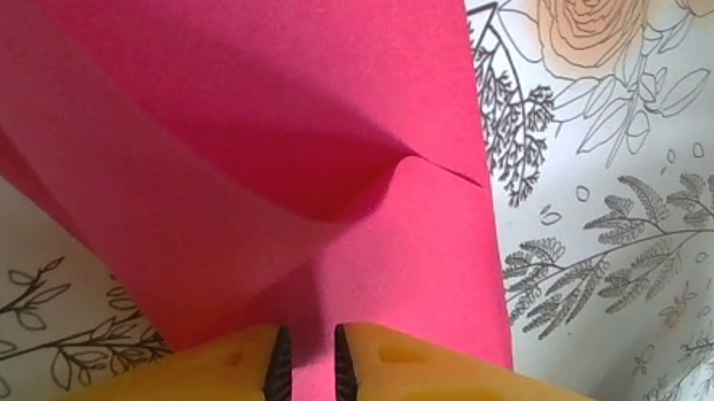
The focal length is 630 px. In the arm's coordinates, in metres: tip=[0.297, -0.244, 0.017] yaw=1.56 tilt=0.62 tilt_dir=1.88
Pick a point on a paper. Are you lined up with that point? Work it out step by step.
Paper: at (263, 23)
Spot straight below the gripper: (304, 344)
Error right in the picture ≈ -0.007 m
Error up in the picture ≈ 0.049 m
Picture right, in the arm's axes = (cos(yaw), sin(yaw)) = (cos(1.56), sin(1.56)) = (0.011, 1.000)
Picture up, in the arm's axes = (-sin(yaw), cos(yaw)) = (-1.000, 0.011)
Move = error right * picture right + error up * picture up = -0.007 * (0.011, 1.000) + 0.049 * (-1.000, 0.011) = (-0.049, -0.006) m
Goal = tip + move = (0.297, -0.244) + (-0.049, -0.006) = (0.248, -0.250) m
Distance to move = sqrt((-0.049)^2 + (-0.006)^2) = 0.049 m
Lined up (within 0.02 m)? 0.049 >= 0.02, so no
